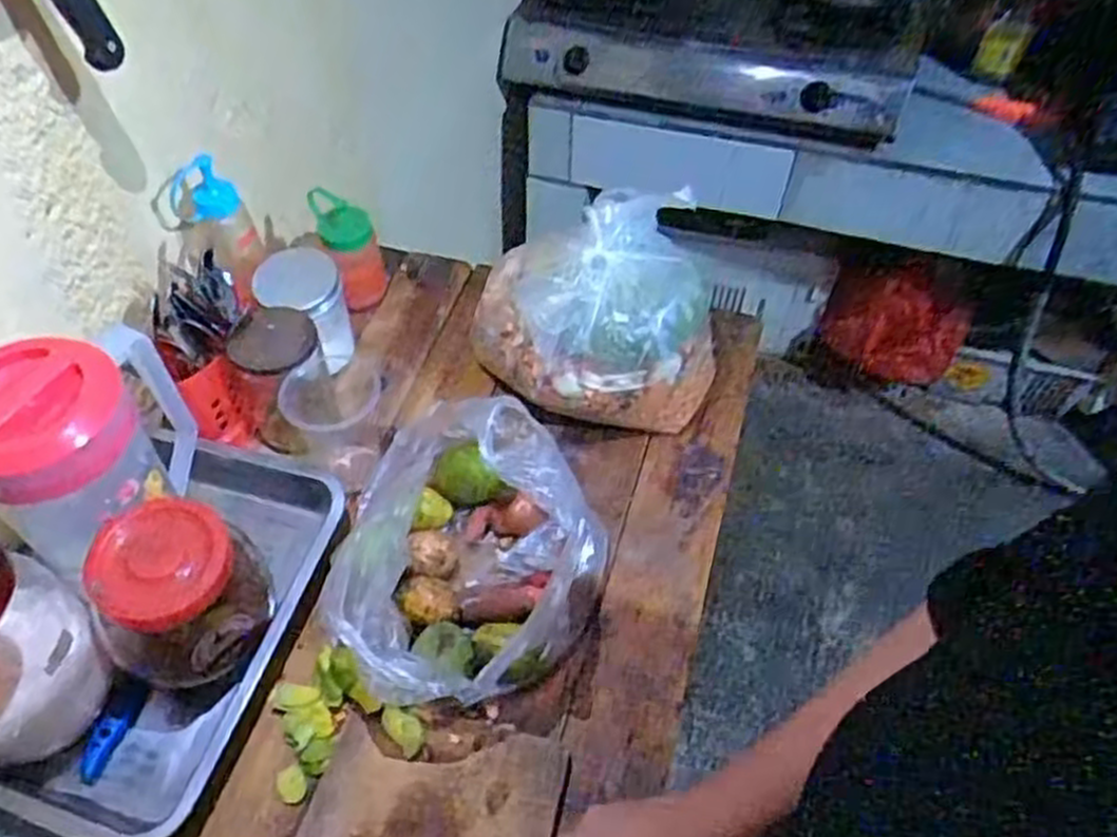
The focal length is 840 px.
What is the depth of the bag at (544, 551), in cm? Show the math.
Edge pixels: (467, 397), (467, 704)
Physical span ≈ 25.2 cm
Span in pixels = 704 - 397 = 307 px
Depth = focal length × physical span / span in pixels = 840 × 25.2 / 307 = 69.0 cm
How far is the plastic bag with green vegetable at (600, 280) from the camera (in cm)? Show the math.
Edge pixels: (612, 190), (612, 392)
Physical span ≈ 19.1 cm
Span in pixels = 392 - 190 = 202 px
Depth = focal length × physical span / span in pixels = 840 × 19.1 / 202 = 79.4 cm
